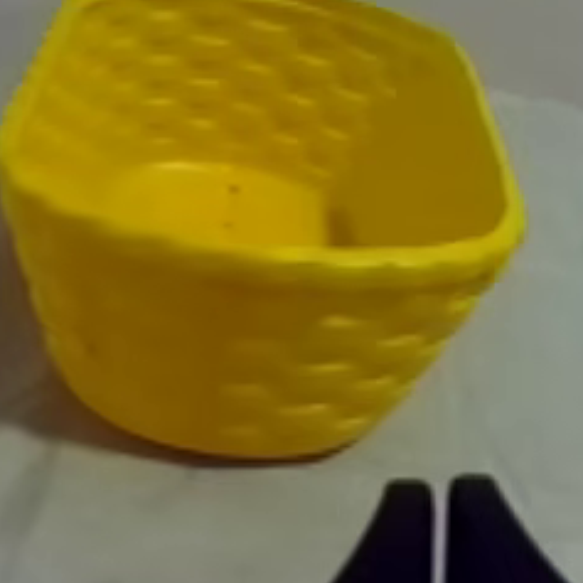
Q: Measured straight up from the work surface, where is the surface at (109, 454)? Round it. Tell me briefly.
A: It's 0 cm up.
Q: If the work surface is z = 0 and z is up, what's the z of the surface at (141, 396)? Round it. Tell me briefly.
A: It's 4 cm up.
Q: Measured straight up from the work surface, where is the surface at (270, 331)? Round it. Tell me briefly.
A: It's 8 cm up.
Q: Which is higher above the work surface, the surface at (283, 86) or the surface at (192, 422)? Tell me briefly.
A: It's the surface at (283, 86).
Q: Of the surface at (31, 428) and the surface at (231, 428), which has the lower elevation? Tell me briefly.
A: The surface at (31, 428) is lower.
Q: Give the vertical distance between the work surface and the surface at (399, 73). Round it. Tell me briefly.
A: It's 8 cm up.
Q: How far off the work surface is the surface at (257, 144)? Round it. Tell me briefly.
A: It's 2 cm up.
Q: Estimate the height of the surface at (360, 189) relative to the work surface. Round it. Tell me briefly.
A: It's 2 cm up.
